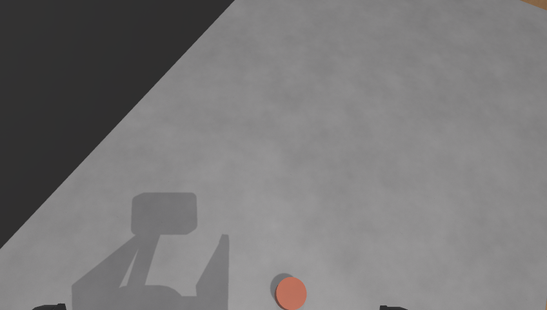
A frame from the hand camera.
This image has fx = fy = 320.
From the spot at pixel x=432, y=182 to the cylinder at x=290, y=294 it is 0.264 m.
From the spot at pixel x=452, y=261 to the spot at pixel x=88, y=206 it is 0.477 m.
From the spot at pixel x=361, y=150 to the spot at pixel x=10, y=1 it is 0.532 m.
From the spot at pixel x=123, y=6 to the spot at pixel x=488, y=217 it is 0.712 m.
